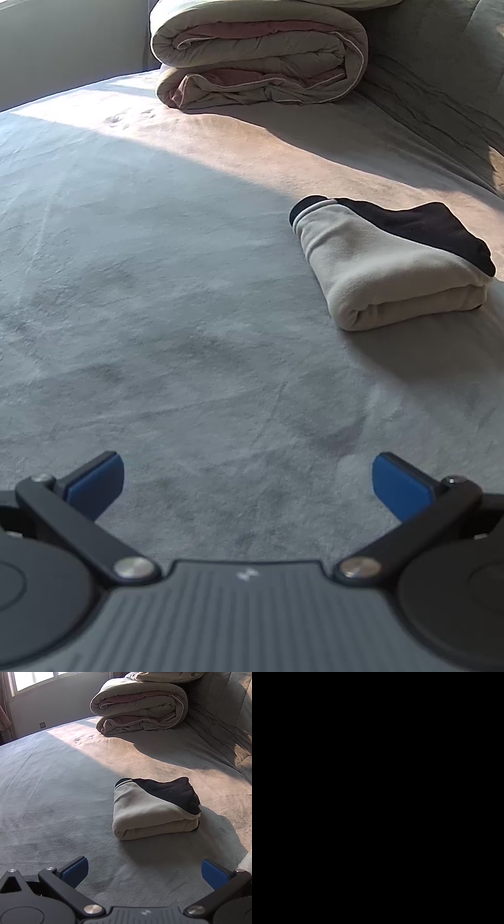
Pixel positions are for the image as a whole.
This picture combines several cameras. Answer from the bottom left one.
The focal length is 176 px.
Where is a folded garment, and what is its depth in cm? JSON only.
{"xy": [155, 811], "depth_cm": 35.6}
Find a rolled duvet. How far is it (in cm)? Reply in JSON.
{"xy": [139, 709], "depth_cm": 78.9}
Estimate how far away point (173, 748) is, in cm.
66.2
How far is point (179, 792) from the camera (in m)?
0.388
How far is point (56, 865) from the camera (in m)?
0.343
